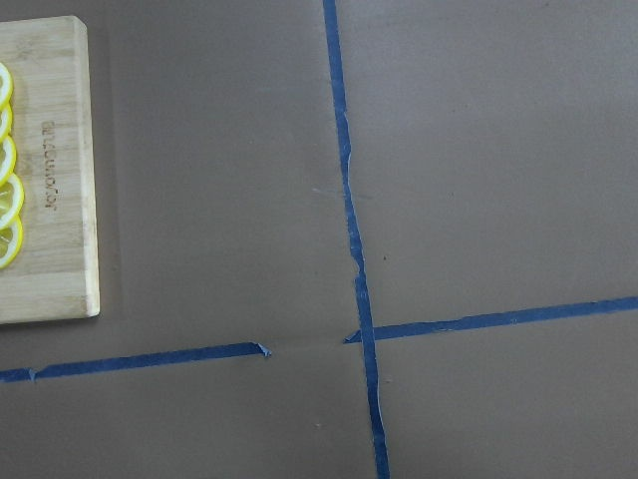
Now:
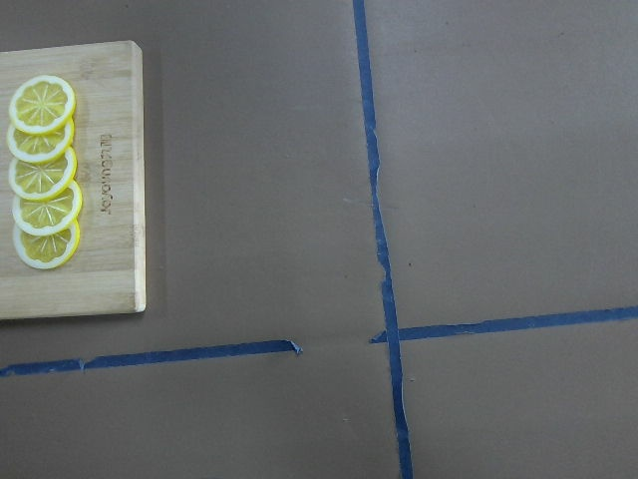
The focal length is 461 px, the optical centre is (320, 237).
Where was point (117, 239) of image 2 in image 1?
[64, 237]
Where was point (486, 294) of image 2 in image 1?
[466, 289]
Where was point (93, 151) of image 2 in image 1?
[34, 140]
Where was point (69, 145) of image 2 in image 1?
[7, 134]
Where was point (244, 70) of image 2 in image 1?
[201, 47]
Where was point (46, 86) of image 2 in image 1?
out of view
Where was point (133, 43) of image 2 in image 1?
[75, 18]
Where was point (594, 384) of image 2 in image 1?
[579, 381]
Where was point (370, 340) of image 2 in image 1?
[343, 341]
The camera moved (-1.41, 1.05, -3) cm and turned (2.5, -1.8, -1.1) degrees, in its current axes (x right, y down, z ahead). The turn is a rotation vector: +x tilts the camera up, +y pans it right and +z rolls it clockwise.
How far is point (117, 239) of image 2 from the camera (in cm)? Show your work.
In image 1: (64, 237)
Lens distortion: small
Without the rotation = (64, 237) rotated by (-2.5, 1.8, 1.1) degrees = (82, 252)
Shift in x = 82 − 117 = -35 px
Pixels from centre = 82 − 320 = -238 px
Depth = (focal length × move right − pixels from centre × move ahead) ÷ shift = (461 × (-1.41) − (-238) × (-3)) ÷ (-35) = (-650.01 − 714) ÷ (-35) = -1364.01 ÷ (-35) = 39.0 cm
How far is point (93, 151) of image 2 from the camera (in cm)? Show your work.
In image 1: (34, 140)
Lens distortion: small
Without the rotation = (34, 140) rotated by (-2.5, 1.8, 1.1) degrees = (58, 157)
Shift in x = 58 − 93 = -35 px
Pixels from centre = 58 − 320 = -262 px
Depth = (focal length × move right − pixels from centre × move ahead) ÷ shift = (461 × (-1.41) − (-262) × (-3)) ÷ (-35) = (-650.01 − 786) ÷ (-35) = -1436.01 ÷ (-35) = 41.0 cm
